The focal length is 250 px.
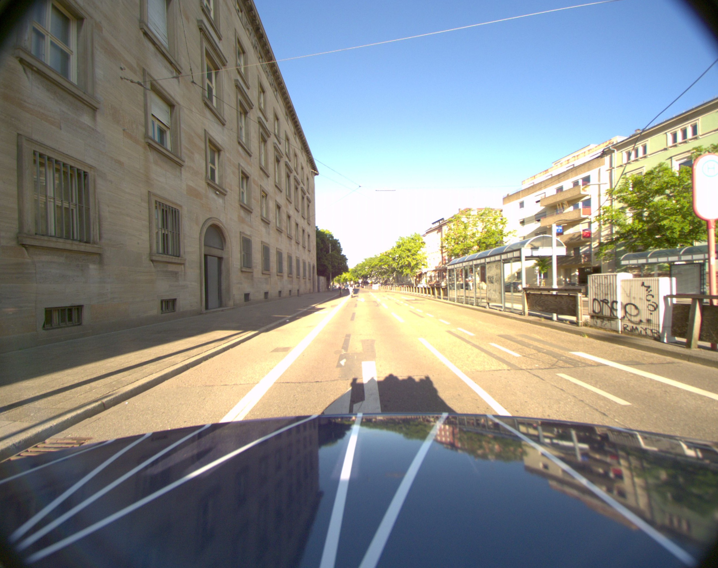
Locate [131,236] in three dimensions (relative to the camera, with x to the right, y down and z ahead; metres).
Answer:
(-7.44, -1.62, 8.22)

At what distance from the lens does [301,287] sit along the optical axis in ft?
101

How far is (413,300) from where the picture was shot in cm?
2144

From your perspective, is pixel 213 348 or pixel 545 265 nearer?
pixel 213 348

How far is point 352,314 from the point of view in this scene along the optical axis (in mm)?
13491

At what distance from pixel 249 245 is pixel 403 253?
166 feet

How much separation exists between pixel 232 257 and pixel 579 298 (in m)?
15.5

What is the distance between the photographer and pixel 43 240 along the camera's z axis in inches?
243

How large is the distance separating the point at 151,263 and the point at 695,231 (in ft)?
114

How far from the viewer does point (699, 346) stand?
4656 mm

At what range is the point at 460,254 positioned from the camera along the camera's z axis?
47.4m

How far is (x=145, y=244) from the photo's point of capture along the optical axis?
8734 millimetres

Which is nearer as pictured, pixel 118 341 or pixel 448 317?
pixel 118 341

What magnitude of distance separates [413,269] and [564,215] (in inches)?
1412

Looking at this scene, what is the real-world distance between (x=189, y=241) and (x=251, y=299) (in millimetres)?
6554

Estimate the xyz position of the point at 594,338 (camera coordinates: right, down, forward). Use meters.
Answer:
(5.82, 1.28, 6.28)

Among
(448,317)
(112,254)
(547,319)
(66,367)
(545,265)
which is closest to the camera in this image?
(66,367)

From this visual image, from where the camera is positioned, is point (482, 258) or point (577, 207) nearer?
point (482, 258)

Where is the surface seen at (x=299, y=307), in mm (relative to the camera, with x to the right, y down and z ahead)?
(-4186, 1400, 17436)

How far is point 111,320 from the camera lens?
751 centimetres

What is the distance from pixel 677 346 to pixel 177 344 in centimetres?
1200

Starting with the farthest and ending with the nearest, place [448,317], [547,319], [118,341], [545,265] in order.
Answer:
[545,265], [448,317], [547,319], [118,341]

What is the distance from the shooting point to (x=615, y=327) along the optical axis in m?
6.09
